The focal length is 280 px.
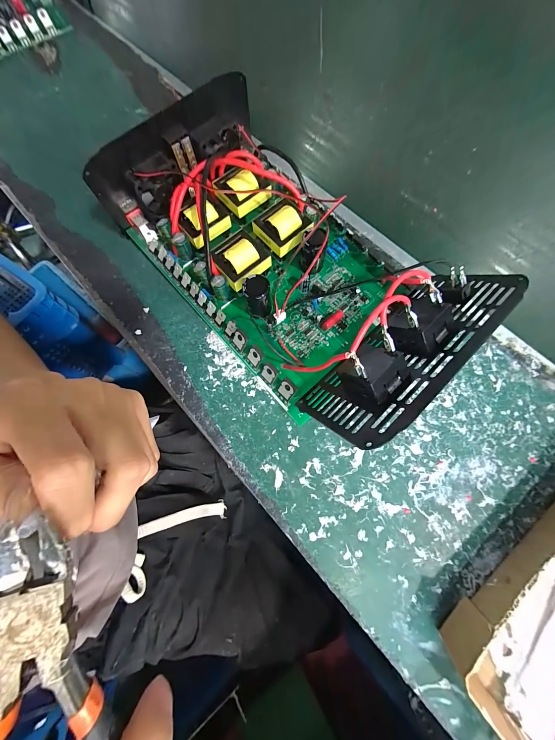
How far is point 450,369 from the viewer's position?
0.187 metres

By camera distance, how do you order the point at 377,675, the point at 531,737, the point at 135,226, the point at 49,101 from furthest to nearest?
1. the point at 377,675
2. the point at 49,101
3. the point at 135,226
4. the point at 531,737

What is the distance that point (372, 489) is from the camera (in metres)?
0.240

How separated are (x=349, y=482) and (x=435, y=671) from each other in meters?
0.139

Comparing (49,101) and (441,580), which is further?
(49,101)

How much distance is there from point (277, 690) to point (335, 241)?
912mm

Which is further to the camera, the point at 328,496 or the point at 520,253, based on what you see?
the point at 520,253

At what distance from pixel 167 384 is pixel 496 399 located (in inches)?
12.17

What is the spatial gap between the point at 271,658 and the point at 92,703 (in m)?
0.532

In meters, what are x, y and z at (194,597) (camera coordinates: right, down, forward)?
(-0.115, 0.314, 0.388)

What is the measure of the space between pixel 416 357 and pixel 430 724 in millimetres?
418

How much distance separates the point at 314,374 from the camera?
10.50 inches

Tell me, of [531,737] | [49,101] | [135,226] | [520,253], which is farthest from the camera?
[520,253]

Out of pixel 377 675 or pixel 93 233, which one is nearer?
pixel 93 233

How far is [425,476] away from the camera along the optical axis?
0.790 ft

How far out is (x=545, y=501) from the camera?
0.759ft

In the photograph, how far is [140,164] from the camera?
0.271 m

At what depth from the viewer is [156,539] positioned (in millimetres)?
373

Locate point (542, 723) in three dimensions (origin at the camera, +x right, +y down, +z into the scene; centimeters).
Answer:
(18.0, 24.0, 19.1)

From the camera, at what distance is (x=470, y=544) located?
0.742ft

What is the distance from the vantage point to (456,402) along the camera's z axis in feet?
0.846

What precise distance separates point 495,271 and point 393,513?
1321mm

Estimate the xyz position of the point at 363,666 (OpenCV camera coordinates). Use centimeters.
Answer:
(18.6, 64.2, 60.8)
